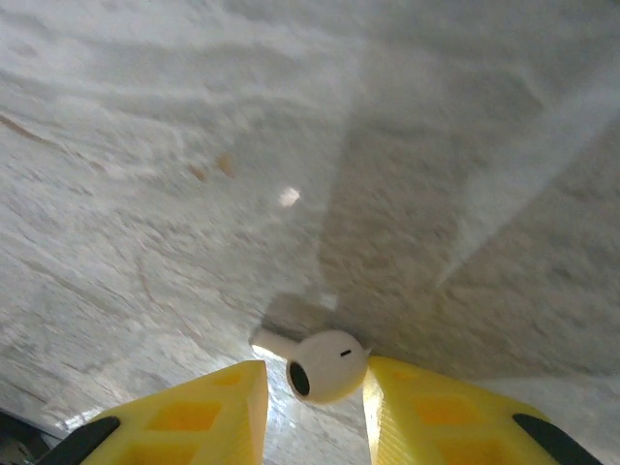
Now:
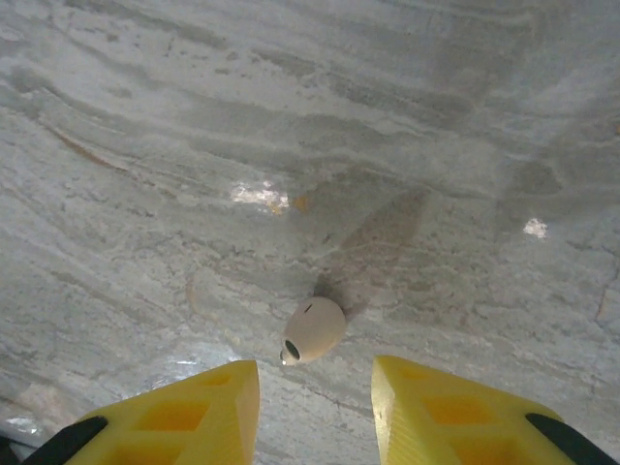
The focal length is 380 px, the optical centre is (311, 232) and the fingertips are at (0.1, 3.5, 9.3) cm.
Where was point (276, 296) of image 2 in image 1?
[224, 280]
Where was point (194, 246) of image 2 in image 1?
[134, 225]
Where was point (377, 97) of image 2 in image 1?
[276, 9]
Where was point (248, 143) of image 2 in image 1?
[155, 94]
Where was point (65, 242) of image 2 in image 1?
[26, 228]
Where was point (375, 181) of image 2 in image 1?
[298, 126]
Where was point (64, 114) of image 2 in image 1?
out of view
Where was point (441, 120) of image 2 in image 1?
[359, 28]
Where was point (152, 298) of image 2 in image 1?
[112, 286]
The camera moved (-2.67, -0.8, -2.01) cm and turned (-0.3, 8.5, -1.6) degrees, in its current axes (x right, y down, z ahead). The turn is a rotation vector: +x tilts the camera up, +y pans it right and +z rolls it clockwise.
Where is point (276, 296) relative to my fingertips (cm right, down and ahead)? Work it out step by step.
Same point in image 1: (224, 280)
Lens distortion: small
With the camera's turn undone = (224, 280) rotated by (0.3, -8.5, 1.6) degrees = (161, 277)
Shift in x = 161 − 276 = -115 px
Pixels from centre = 161 − 311 = -150 px
Depth = (focal length × move right − pixels from centre × move ahead) ÷ shift = (380 × (-2.67) − (-150) × (-2.01)) ÷ (-115) = (-1014.6 − 301.5) ÷ (-115) = -1316.1 ÷ (-115) = 11.4 cm
Right of the camera = (x − centre x) × depth ÷ focal length = (276 − 311) × 11.4 ÷ 380 = -1.1 cm
Down from the camera = (y − centre y) × depth ÷ focal length = (296 − 232) × 11.4 ÷ 380 = 1.9 cm
Offset = (right, down, depth) − fingertips = (-1.1, 1.9, 11.4) − (0.1, 3.5, 9.3) = (-1.2, -1.6, 2.1) cm
Between the fingers? no
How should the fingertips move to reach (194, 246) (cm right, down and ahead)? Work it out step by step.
Same point in image 1: (134, 225)
Lens distortion: small
With the camera's turn undone = (134, 225) rotated by (0.3, -8.5, 1.6) degrees = (60, 216)
Shift in x = 60 − 194 = -134 px
Pixels from centre = 60 − 311 = -251 px
Depth = (focal length × move right − pixels from centre × move ahead) ÷ shift = (380 × (-2.67) − (-251) × (-2.01)) ÷ (-134) = (-1014.6 − 504.51) ÷ (-134) = -1519.11 ÷ (-134) = 11.3 cm
Right of the camera = (x − centre x) × depth ÷ focal length = (194 − 311) × 11.3 ÷ 380 = -3.5 cm
Down from the camera = (y − centre y) × depth ÷ focal length = (246 − 232) × 11.3 ÷ 380 = 0.4 cm
Offset = (right, down, depth) − fingertips = (-3.5, 0.4, 11.3) − (0.1, 3.5, 9.3) = (-3.6, -3.1, 2.0) cm
Between the fingers? no
